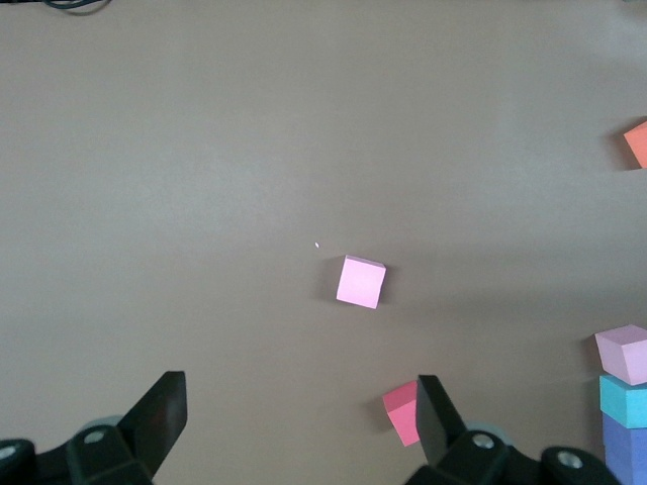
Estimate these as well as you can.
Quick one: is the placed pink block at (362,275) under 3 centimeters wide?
no

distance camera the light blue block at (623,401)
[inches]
23.1 inches

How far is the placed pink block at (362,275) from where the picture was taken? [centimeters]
57.1 centimeters

